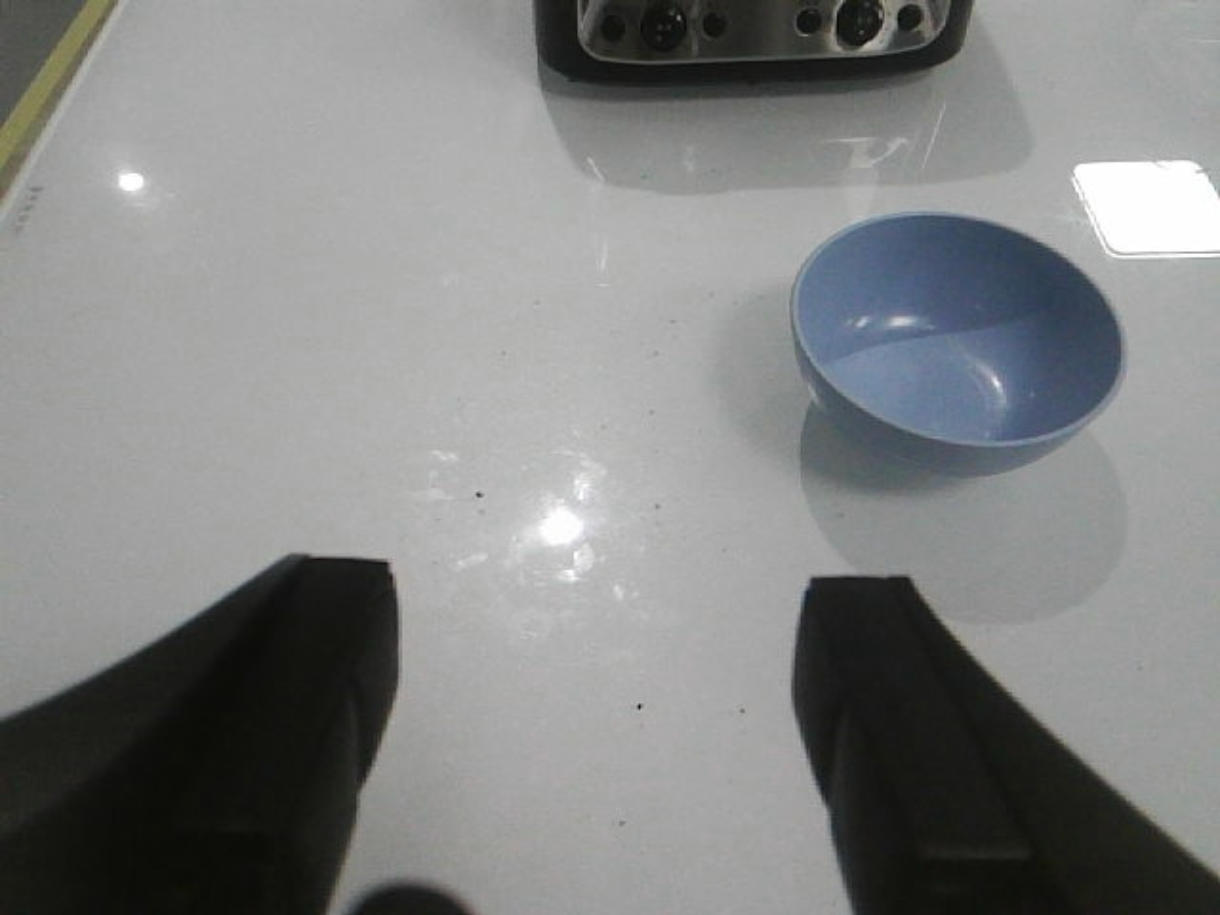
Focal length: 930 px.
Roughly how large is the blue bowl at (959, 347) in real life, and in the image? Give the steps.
Physical size ≈ 13.1 cm
Opposite edges: (798, 281), (1104, 403)
Apparent size = √((1104 − 798)² + (403 − 281)²) = 329 px
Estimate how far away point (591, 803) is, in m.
0.328
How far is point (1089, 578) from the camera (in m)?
0.378
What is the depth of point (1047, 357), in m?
0.417
